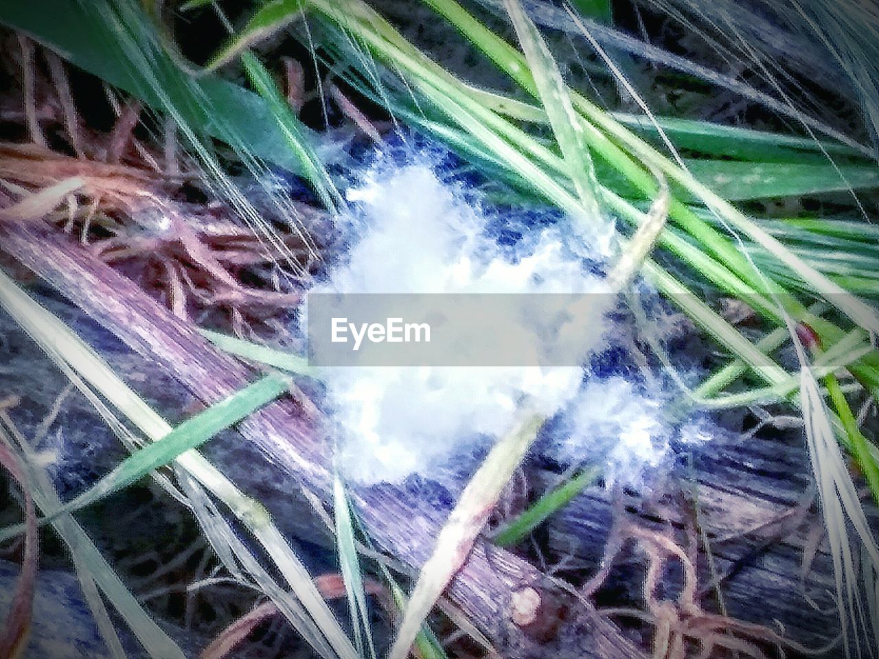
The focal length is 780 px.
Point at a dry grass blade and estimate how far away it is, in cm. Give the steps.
Position in the image: (641, 241)
Endpoints: (612, 290), (667, 184)
Span in pixels = √((667 - 612)² + (290 - 184)²) = 119 px
Actual span ≈ 2.1 cm
Depth = focal length × actual span / span in pixels = 780 × 2.1 / 119 = 13.8 cm
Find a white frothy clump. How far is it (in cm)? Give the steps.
Position in the image: (467, 396)
Endpoints: (349, 191), (612, 478)
Span in pixels = √((612 - 349)² + (478 - 191)²) = 389 px
Actual span ≈ 7.1 cm
Depth = focal length × actual span / span in pixels = 780 × 7.1 / 389 = 14.2 cm
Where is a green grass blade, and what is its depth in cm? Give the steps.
Position in the image: (734, 139)
Endpoints: (611, 114), (862, 156)
Span in pixels = √((862 - 611)² + (156 - 114)²) = 254 px
Actual span ≈ 4.7 cm
Depth = focal length × actual span / span in pixels = 780 × 4.7 / 254 = 14.4 cm
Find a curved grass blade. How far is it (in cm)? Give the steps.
Position in the image: (182, 438)
Endpoints: (50, 517), (286, 377)
Span in pixels = √((286 - 50)² + (517 - 377)²) = 274 px
Actual span ≈ 5.1 cm
Depth = focal length × actual span / span in pixels = 780 × 5.1 / 274 = 14.5 cm
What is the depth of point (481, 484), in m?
0.139
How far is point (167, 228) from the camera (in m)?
0.149
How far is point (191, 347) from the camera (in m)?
0.147
